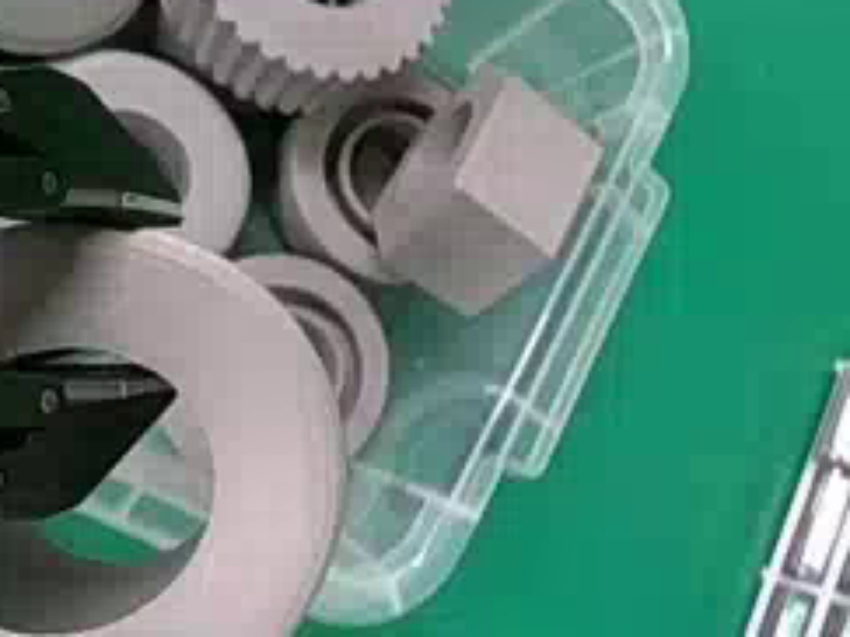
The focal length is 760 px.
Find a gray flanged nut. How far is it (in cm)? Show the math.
Pixel: (480, 201)
Opposite edges: (417, 284), (554, 112)
Size in the image = √((554 − 417)² + (284 − 112)²) = 220 px
Actual size ≈ 8.5 cm
Distance from the camera = focal length × actual size ÷ size in the image = 760 × 8.5 ÷ 220 = 29.4 cm
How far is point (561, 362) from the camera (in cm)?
28.6
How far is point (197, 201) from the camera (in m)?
0.30
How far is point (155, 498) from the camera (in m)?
0.21
